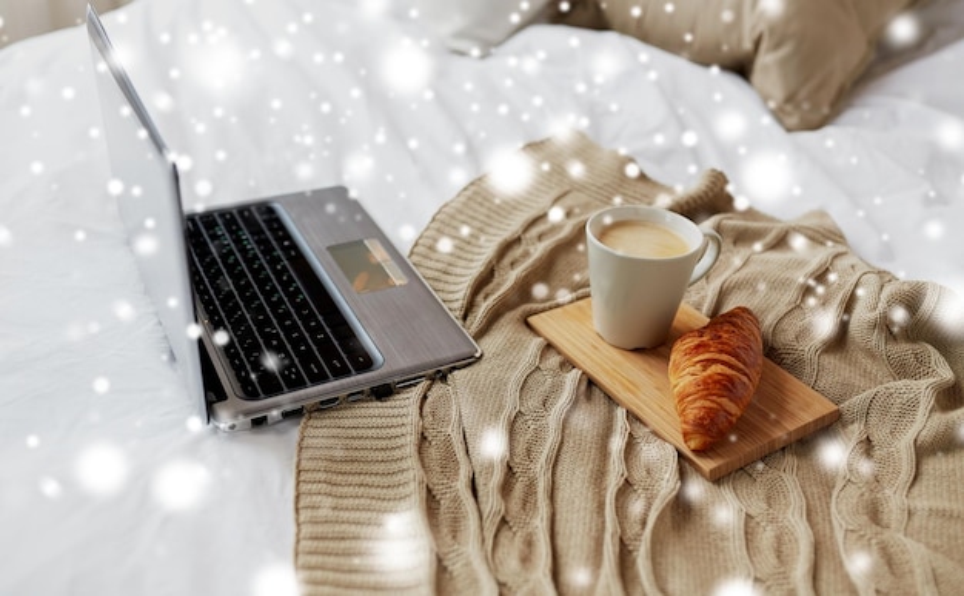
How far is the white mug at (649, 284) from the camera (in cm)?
73.2
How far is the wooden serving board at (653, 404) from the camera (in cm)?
70.1
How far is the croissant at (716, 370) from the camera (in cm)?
65.8
